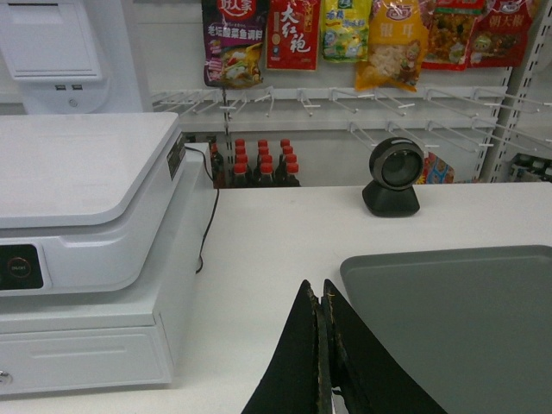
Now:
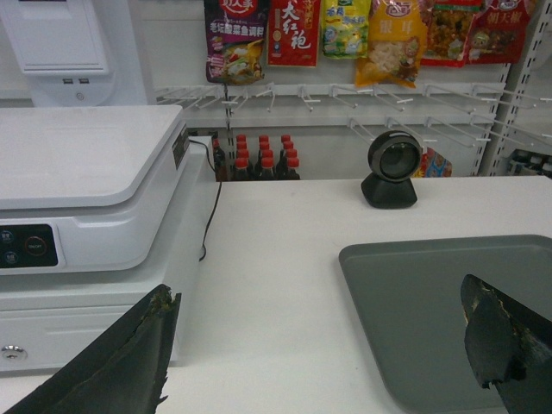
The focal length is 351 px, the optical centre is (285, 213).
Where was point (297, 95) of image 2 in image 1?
[297, 99]
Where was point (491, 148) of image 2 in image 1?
[492, 152]
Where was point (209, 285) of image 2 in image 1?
[205, 299]
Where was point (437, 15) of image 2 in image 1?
[439, 18]
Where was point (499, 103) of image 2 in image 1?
[501, 107]
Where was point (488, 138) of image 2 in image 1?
[490, 143]
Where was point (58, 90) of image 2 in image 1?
[50, 96]
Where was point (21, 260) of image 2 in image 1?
[3, 282]
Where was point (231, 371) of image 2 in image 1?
[228, 393]
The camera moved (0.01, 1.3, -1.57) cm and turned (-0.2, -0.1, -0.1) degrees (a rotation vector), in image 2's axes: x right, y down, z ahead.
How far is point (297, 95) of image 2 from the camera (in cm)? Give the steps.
Match in image 1: (297, 99)
Lens distortion: small
Without the rotation = (297, 99) rotated by (0.2, 0.1, 0.1) degrees = (298, 98)
Parallax in y = 98 - 95 = 3 px, too small to triangulate
Estimated depth: about 105.8 cm
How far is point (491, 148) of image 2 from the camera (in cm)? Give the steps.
Match in image 1: (492, 152)
Lens distortion: small
Without the rotation = (492, 152) rotated by (0.2, 0.1, 0.1) degrees = (493, 151)
Parallax in y = 151 - 148 = 3 px, too small to triangulate
Estimated depth: about 122.3 cm
